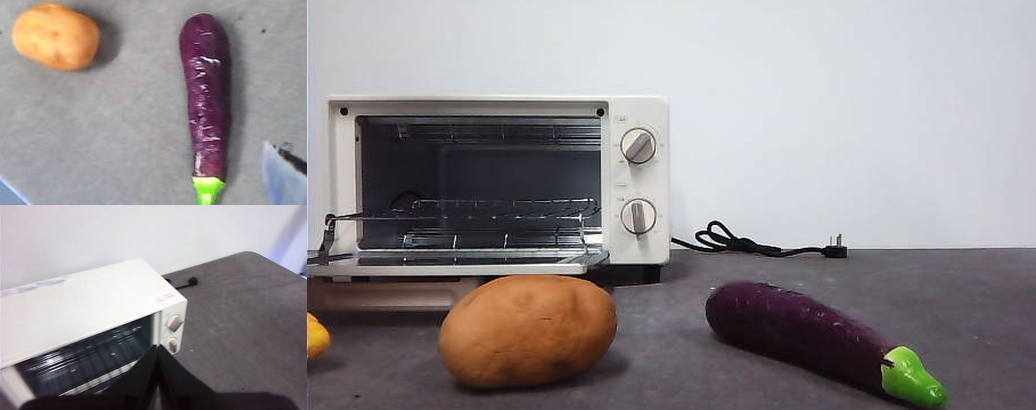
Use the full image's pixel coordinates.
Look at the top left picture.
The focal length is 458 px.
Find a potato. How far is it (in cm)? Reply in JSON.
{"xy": [55, 36], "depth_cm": 42.7}
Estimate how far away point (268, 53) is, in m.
0.41
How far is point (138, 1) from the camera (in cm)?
47.5
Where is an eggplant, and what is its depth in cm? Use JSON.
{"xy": [207, 103], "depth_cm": 38.2}
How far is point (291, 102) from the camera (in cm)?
39.6
